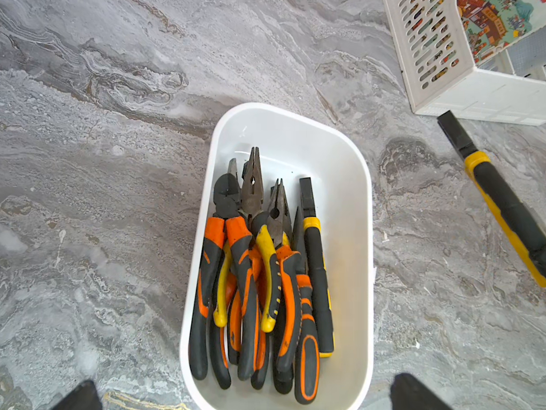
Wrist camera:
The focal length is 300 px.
Give the depth of the spot at x=221, y=166 relative to the camera. Tell me briefly.

Estimated at 11.5 in.

Please report the distance between the lens and the spot at x=236, y=169. Tell me briefly.

Roughly 11.4 in.

Could you estimate how far the spot at x=124, y=404 is from the camera? Tell me briefly.

Close to 8.7 in.

